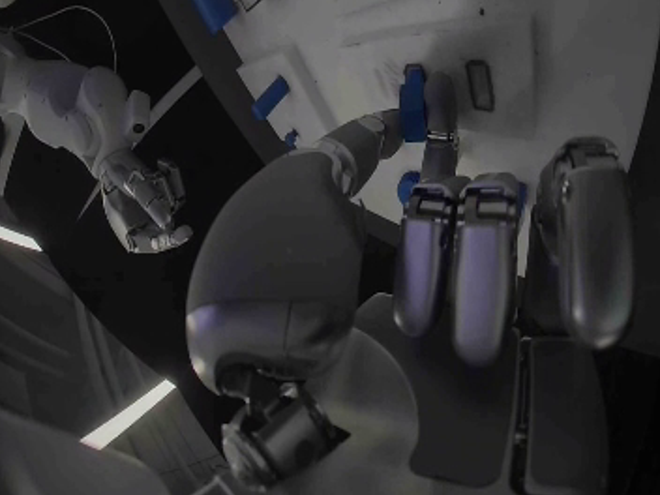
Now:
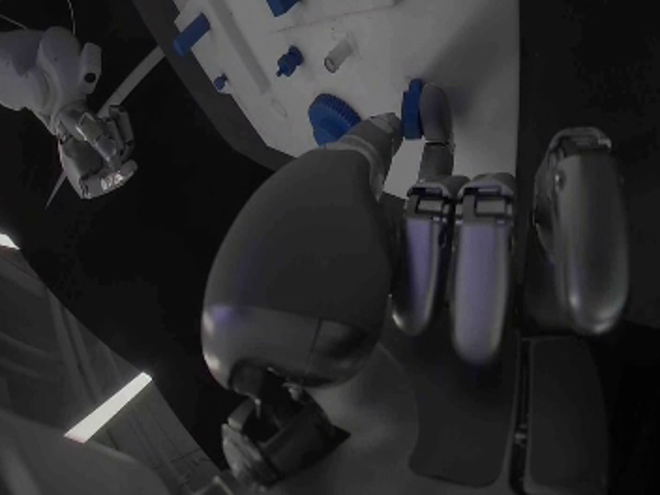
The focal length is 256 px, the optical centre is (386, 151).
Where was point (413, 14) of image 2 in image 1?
[539, 142]
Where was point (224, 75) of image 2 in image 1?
[294, 131]
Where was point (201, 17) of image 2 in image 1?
[279, 80]
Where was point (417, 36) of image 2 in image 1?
[537, 158]
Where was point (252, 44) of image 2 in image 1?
[337, 113]
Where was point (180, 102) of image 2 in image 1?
[216, 123]
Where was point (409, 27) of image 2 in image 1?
[533, 150]
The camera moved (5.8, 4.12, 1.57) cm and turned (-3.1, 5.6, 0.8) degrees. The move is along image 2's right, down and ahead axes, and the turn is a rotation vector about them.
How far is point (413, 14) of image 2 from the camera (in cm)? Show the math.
In image 1: (539, 142)
Lens distortion: too large to triangulate
Depth by eye ≈ 11.6 cm
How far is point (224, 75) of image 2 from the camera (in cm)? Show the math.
In image 1: (294, 131)
Lens distortion: too large to triangulate
Depth by eye ≈ 27.2 cm
